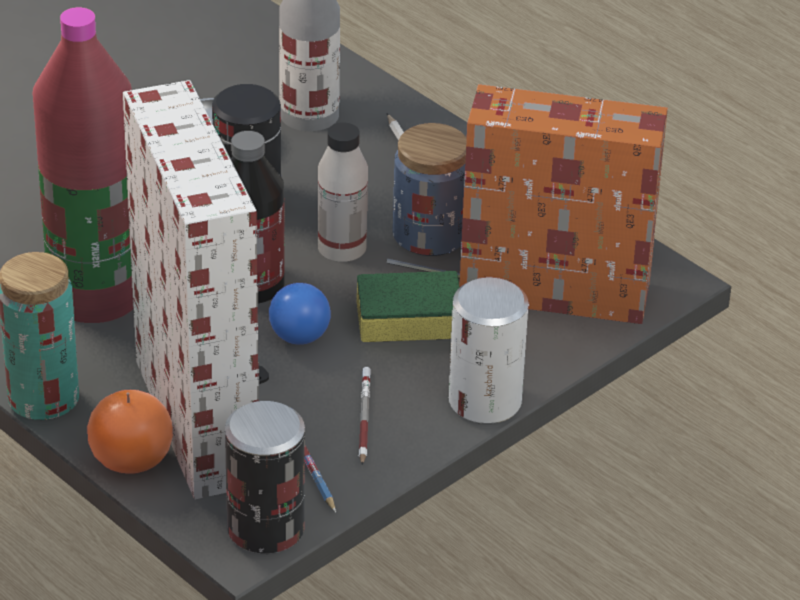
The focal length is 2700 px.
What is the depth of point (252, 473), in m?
2.23
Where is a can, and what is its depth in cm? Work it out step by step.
Location: (488, 350)
Edge pixels: (485, 423), (491, 278)
Apparent span = sqrt((491 - 485)^2 + (423 - 278)^2) = 145 px
Physical span: about 13.3 cm
Depth = focal length * physical span / apparent span = 2700 * 13.3 / 145 = 247.7 cm
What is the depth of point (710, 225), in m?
3.91
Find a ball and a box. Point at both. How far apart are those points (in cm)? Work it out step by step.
Ball: pixel (299, 313), depth: about 246.5 cm
Box: pixel (563, 199), depth: about 246.2 cm
Gap in the image plane: about 26.2 cm
Depth gap = 246.5 - 246.2 = 0.3 cm
Straight-line distance = sqrt(gap in the image plane^2 + depth gap^2) = sqrt(26.2^2 + 0.3^2) = 26.2 cm
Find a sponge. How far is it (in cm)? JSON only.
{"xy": [406, 305], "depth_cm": 249.7}
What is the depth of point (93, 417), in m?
2.34
